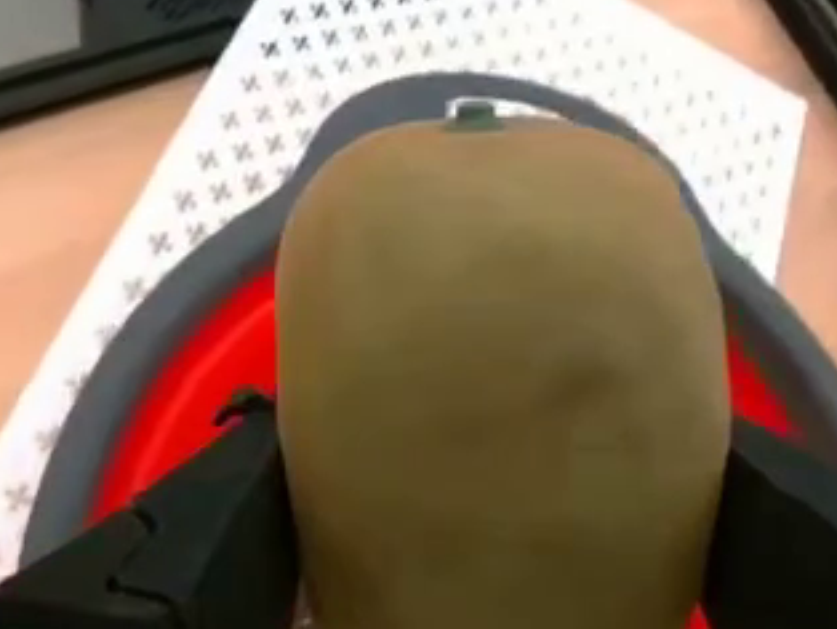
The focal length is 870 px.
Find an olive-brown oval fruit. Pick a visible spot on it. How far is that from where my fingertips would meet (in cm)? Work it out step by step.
Where the fingertips would meet: pixel (489, 425), depth ≈ 11.0 cm
Olive-brown oval fruit: pixel (502, 358), depth ≈ 8.1 cm
Ahead = object depth - fingertip depth = 8.1 - 11.0 = -2.9 cm
Right of the fingertips ≈ -0.1 cm
Down from the fingertips ≈ -1.1 cm
Straight-line distance = √(ahead² + right² + down²) = √((-2.9)² + (-0.1)² + (-1.1)²) = 3.1 cm
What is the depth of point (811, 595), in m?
0.075
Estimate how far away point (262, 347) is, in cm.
20.4
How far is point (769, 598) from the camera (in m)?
0.082
